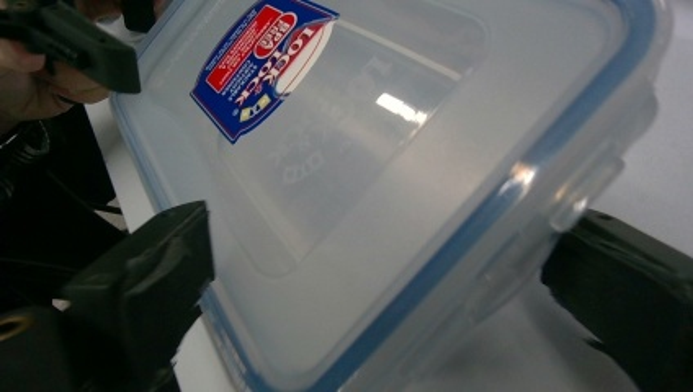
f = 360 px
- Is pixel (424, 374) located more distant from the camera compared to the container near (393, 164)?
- Yes.
